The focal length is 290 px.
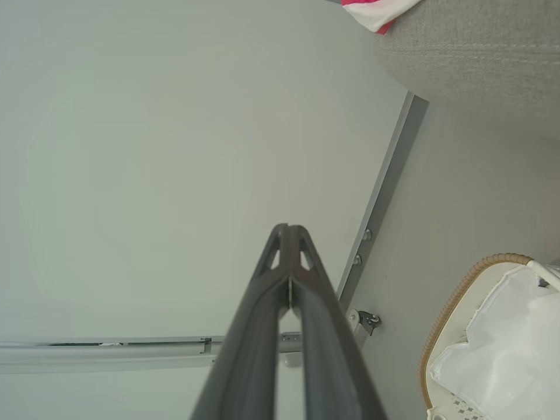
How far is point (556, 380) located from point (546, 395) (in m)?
0.03

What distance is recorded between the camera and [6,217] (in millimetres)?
665

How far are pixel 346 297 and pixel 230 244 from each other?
19.81 inches

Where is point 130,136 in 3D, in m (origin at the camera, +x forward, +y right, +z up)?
(0.634, -0.325, 0.161)

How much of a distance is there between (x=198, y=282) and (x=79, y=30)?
2.141ft

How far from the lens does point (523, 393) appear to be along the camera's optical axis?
366 millimetres

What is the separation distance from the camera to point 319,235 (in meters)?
0.83

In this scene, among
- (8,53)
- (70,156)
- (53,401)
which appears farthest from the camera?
(53,401)

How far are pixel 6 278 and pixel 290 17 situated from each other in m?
0.97

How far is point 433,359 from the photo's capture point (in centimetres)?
44.3

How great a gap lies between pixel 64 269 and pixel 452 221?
990 mm

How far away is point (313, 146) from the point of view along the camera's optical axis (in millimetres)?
704

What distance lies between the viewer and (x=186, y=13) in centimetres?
55.0

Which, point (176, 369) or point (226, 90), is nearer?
point (226, 90)

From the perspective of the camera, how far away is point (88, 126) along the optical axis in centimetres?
60.9

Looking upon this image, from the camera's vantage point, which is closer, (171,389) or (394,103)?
(394,103)

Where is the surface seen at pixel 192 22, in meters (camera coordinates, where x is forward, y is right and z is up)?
(0.557, -0.164, 0.353)

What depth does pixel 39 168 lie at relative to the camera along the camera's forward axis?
2.057ft

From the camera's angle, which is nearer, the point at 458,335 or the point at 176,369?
the point at 458,335

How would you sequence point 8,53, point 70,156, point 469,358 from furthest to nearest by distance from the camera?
point 70,156, point 8,53, point 469,358

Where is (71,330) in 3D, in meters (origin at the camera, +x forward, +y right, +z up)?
(0.880, -0.673, -0.387)

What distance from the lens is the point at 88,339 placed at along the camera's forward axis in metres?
0.91

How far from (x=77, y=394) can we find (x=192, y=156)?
751 mm
